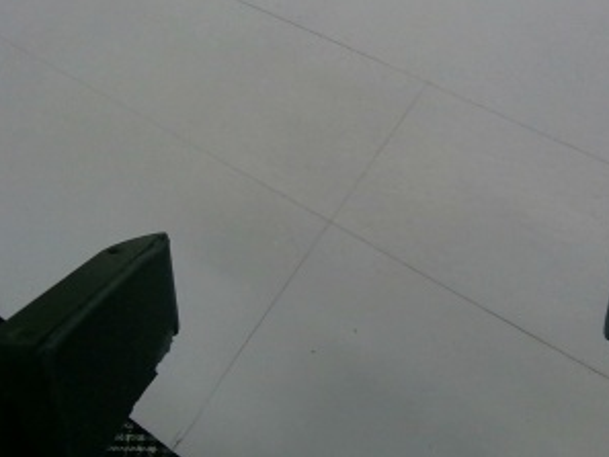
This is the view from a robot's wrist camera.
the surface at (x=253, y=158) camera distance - 220mm
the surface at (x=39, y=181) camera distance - 229mm
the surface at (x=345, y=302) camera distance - 187mm
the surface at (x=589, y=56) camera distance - 221mm
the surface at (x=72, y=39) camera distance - 265mm
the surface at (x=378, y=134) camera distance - 217mm
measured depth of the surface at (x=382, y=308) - 184mm
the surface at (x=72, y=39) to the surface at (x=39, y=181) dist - 92mm
